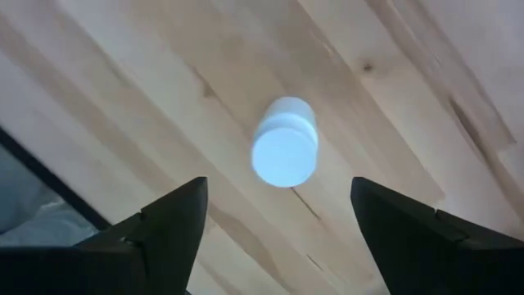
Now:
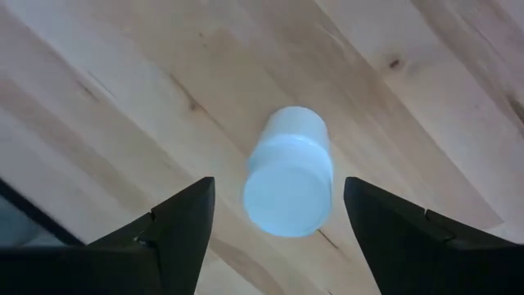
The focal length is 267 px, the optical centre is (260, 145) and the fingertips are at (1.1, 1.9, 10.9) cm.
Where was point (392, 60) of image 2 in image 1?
[366, 64]
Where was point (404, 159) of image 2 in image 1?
[373, 144]
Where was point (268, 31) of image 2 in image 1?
[271, 35]
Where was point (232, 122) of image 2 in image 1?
[238, 108]
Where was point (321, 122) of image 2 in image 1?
[310, 110]
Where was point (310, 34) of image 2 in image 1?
[304, 40]
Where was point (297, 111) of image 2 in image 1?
[291, 100]
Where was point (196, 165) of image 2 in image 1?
[206, 143]
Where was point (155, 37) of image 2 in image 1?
[181, 34]
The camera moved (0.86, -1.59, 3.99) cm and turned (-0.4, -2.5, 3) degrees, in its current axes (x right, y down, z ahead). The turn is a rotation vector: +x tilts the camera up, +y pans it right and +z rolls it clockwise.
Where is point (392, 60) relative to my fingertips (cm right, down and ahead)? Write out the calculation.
Same point in image 1: (366, 64)
Lens distortion: small
Without the rotation = (366, 64) rotated by (0.4, 2.5, -3) degrees = (375, 55)
Disparity in x = 375 − 392 = -17 px
Pixels from centre = 375 − 260 = 115 px
Depth = (focal length × move right − pixels from centre × move ahead) ÷ disparity = (267 × 0.86 − 115 × 3.99) ÷ (-17) = (229.62 − 458.85) ÷ (-17) = -229.23 ÷ (-17) = 13.5 cm
Right of the camera ≈ 6.8 cm
Down from the camera ≈ -4.4 cm
Offset = (right, down, depth) − fingertips = (6.8, -4.4, 13.5) − (1.1, 1.9, 10.9) = (5.7, -6.3, 2.6) cm
Between the fingers? no
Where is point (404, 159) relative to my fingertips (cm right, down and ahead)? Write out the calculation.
Same point in image 1: (373, 144)
Lens distortion: small
Without the rotation = (373, 144) rotated by (0.4, 2.5, -3) degrees = (387, 136)
Disparity in y = 136 − 159 = -23 px
Pixels from centre = 136 − 145 = -9 px
Depth = (focal length × move down − pixels from centre × move ahead) ÷ disparity = (267 × (-1.59) − (-9) × 3.99) ÷ (-23) = (-424.53 − (-35.91)) ÷ (-23) = -388.62 ÷ (-23) = 16.9 cm
Right of the camera = (x − centre x) × depth ÷ focal length = (404 − 260) × 16.9 ÷ 267 = 9.1 cm
Down from the camera = (y − centre y) × depth ÷ focal length = (159 − 145) × 16.9 ÷ 267 = 0.9 cm
Offset = (right, down, depth) − fingertips = (9.1, 0.9, 16.9) − (1.1, 1.9, 10.9) = (8.0, -1.0, 6.0) cm
Between the fingers? no
